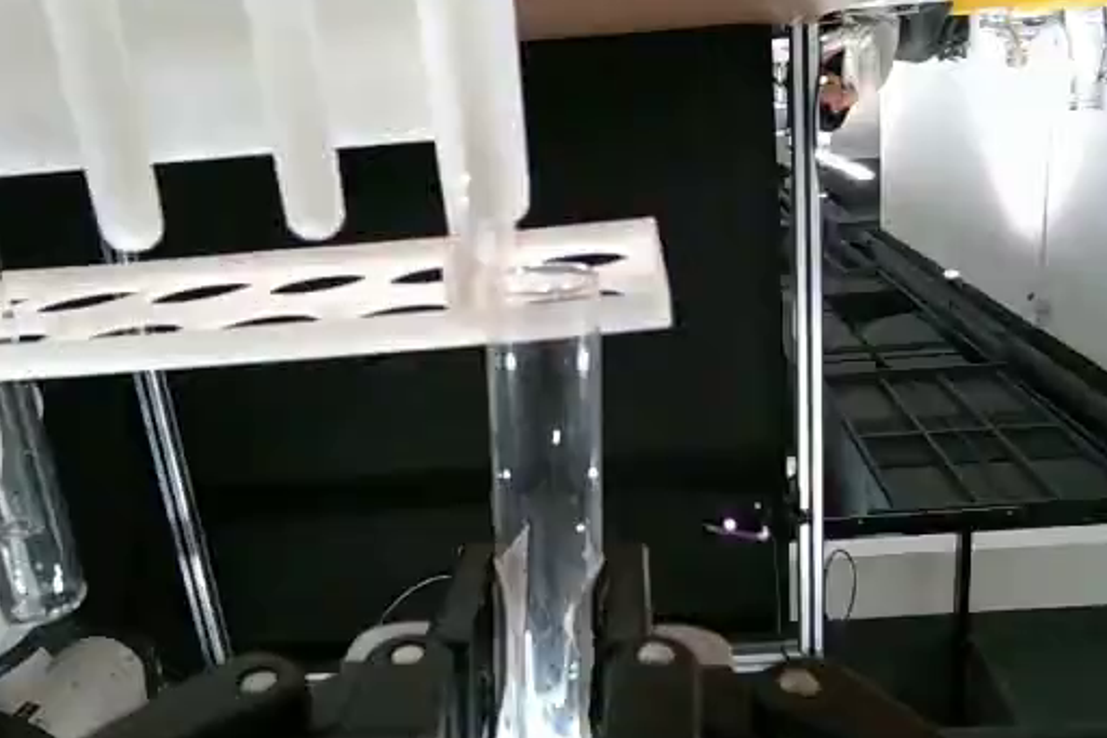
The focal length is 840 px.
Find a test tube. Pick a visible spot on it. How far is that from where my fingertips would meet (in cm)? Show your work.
Where the fingertips would meet: at (558, 585), depth: about 15.6 cm
Test tube: at (543, 349), depth: about 12.9 cm
Ahead = object depth - fingertip depth = 12.9 - 15.6 = -2.7 cm
Right of the fingertips: about -0.1 cm
Down from the fingertips: about -4.5 cm
Total distance = sqrt(ahead^2 + right^2 + down^2) = sqrt((-2.7)^2 + (-0.1)^2 + (-4.5)^2) = 5.2 cm
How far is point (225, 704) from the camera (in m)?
0.10
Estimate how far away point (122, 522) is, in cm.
153.1
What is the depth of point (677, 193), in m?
1.40
